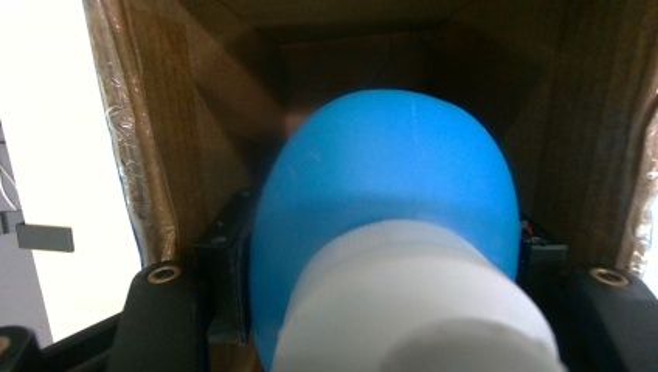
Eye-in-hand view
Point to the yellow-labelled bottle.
I can't find the yellow-labelled bottle in this picture.

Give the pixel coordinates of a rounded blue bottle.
<388, 186>

